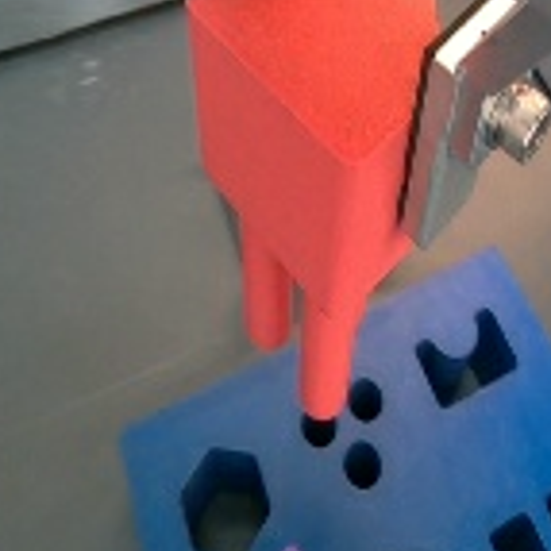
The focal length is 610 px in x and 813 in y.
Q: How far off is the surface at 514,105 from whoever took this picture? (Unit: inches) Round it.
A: 4 inches
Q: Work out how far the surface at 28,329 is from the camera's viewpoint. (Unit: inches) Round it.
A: 15 inches
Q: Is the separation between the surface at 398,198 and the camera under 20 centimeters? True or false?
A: True
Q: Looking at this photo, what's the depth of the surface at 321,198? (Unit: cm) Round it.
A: 12 centimeters
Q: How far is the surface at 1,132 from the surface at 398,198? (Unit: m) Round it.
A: 0.42 meters
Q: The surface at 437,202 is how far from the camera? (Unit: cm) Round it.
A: 12 centimeters
